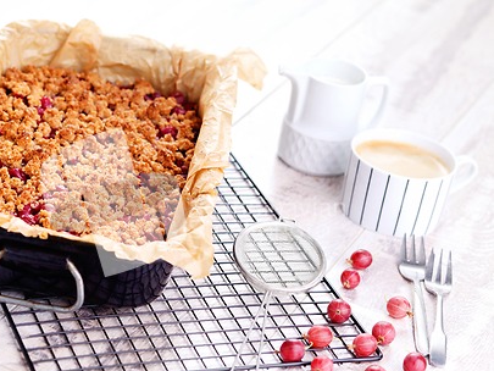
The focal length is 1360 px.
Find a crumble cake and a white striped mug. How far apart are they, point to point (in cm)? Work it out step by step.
Crumble cake: pixel (81, 154), depth: about 117.3 cm
White striped mug: pixel (400, 181), depth: about 118.2 cm
Gap in the image plane: about 27.9 cm
Depth gap = 118.2 - 117.3 = 0.9 cm
Total distance = sqrt(gap in the image plane^2 + depth gap^2) = sqrt(27.9^2 + 0.9^2) = 27.9 cm
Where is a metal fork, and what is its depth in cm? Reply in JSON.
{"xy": [417, 277], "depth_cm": 116.8}
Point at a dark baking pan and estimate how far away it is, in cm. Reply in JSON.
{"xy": [44, 267], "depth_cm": 104.0}
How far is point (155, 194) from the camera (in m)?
1.132
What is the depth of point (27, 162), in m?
1.154
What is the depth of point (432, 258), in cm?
117.3
